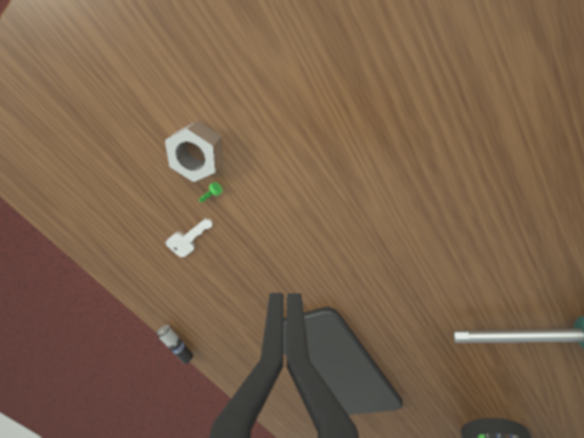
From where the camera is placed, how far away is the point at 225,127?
21.5 centimetres

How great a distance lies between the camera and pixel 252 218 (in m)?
0.253

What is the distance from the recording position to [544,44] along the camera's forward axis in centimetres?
16.4

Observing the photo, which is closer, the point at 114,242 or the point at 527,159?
the point at 527,159

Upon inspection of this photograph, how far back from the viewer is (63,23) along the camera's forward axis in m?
0.195

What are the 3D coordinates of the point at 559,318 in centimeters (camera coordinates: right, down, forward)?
(20.1, 7.5, 25.6)

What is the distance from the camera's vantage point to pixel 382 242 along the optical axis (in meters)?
0.245

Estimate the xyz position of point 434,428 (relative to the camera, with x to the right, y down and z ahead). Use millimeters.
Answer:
(157, 233, 372)

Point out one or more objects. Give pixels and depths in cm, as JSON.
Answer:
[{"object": "battery", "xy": [175, 343], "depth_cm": 35.0}, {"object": "bolt", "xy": [214, 190], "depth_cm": 23.3}, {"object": "nut", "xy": [185, 158], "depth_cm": 22.4}, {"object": "phone", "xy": [346, 364], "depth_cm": 32.1}, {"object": "key", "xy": [185, 241], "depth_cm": 27.4}]

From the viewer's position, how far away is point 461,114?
188 mm

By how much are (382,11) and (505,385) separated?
0.330m

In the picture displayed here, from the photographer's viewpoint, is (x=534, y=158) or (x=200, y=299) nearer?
(x=534, y=158)

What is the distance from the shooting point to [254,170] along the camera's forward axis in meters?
0.229

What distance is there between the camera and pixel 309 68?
18.7 centimetres

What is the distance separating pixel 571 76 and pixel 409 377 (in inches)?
10.98

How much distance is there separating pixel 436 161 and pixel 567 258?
11.6 cm

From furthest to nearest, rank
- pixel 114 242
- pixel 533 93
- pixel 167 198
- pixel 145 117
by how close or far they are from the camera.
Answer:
pixel 114 242, pixel 167 198, pixel 145 117, pixel 533 93

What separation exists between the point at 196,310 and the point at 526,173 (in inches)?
11.58
